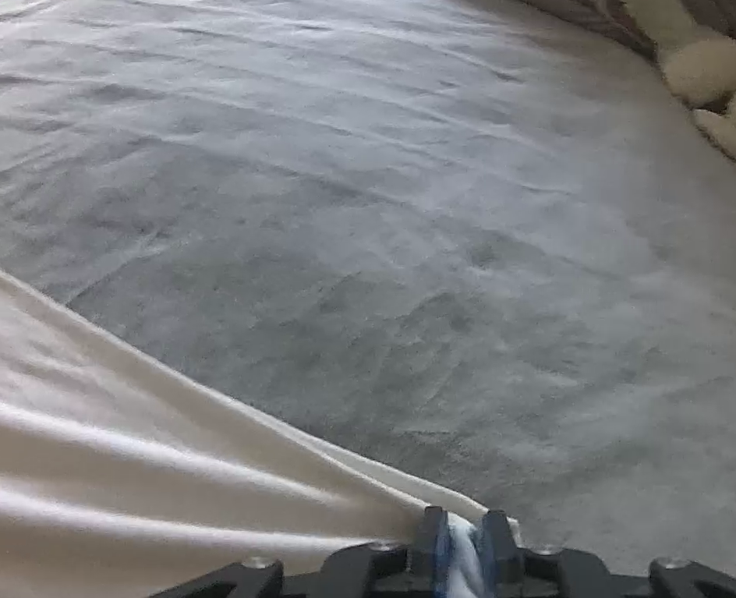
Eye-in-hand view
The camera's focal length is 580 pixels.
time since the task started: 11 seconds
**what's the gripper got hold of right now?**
the corner of a cream cloth

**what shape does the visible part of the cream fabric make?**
roughly a triangle

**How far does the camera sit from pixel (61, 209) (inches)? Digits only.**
9.2

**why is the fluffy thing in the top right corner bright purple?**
it isn't purple, it's a cream or pale tan colour.

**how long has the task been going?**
it's been going for 11 seconds.

